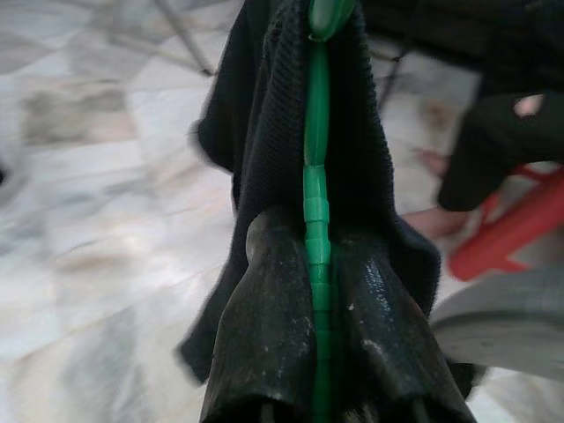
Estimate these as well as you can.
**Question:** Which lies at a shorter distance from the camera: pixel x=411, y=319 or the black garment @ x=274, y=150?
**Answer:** pixel x=411, y=319

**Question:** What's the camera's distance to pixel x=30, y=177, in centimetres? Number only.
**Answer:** 94.4

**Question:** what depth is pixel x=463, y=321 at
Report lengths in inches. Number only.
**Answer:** 13.7

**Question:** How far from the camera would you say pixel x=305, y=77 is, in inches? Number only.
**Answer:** 2.9

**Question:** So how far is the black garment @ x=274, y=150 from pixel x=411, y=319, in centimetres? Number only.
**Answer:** 4.8

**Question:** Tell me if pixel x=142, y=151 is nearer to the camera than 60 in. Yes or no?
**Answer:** yes

